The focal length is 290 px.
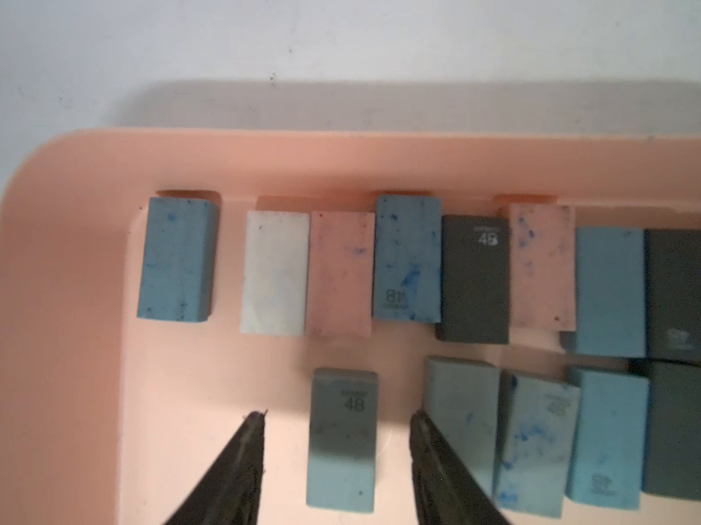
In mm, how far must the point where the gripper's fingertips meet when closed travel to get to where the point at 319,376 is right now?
19

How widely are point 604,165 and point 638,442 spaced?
0.093m

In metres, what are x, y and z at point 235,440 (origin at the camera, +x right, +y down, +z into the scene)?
(-0.031, 0.045, 0.079)

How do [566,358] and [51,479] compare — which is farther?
[566,358]

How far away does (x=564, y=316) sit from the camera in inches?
4.42

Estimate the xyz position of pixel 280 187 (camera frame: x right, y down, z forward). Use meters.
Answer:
(-0.027, -0.027, 0.112)

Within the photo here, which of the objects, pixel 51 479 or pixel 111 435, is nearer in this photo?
pixel 51 479

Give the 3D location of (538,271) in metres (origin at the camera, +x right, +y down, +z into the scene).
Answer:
(0.069, 0.003, 0.113)

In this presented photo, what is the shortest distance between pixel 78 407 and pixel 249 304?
6.8 centimetres

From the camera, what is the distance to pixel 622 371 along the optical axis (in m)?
0.120

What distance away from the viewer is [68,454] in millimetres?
98

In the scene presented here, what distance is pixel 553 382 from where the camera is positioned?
11.0cm

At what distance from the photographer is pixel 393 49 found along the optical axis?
0.125 m

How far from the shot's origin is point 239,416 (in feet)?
0.386

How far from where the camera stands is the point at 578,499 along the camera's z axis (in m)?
0.110

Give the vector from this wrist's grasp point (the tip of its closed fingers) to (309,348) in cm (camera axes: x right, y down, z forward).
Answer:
(-1.3, -1.8, 2.3)

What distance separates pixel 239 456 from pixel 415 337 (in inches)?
2.87

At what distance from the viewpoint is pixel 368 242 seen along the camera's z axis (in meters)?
0.112

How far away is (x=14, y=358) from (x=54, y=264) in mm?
28

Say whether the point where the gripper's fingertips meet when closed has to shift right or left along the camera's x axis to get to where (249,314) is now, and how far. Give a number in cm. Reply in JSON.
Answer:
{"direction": "left", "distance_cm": 3.5}

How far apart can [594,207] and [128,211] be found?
18.5cm

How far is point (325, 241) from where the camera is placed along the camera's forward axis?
0.112 meters

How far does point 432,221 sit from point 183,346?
109mm

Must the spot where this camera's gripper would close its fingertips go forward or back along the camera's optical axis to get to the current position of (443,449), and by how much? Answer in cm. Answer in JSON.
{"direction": "back", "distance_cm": 1.7}
